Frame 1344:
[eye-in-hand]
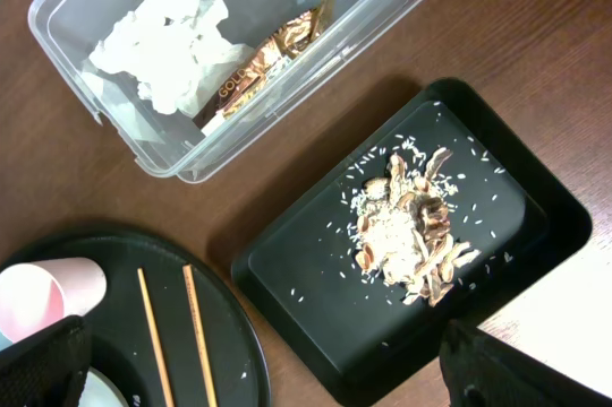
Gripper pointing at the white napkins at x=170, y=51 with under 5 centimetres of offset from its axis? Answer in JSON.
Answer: {"result": false}
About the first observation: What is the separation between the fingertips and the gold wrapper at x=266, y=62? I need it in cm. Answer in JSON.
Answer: {"result_cm": 29.2}
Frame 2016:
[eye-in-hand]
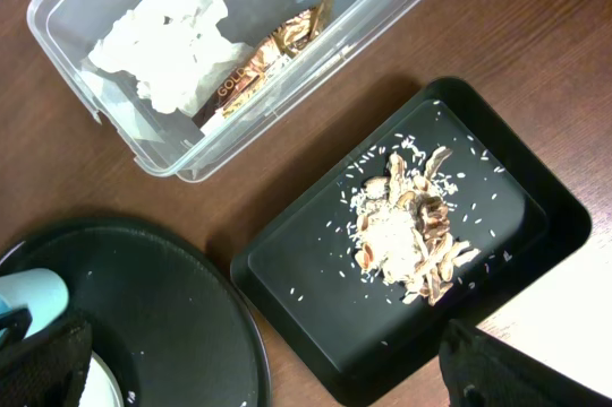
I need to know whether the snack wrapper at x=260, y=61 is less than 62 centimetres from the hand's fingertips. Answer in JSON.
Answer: {"result": true}
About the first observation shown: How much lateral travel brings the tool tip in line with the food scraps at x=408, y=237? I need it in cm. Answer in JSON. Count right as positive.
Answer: {"right_cm": 13.6}
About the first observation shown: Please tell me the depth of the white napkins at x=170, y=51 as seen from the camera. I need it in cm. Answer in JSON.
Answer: {"result_cm": 34.3}
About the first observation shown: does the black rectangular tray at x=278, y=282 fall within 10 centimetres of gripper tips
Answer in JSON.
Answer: {"result": false}
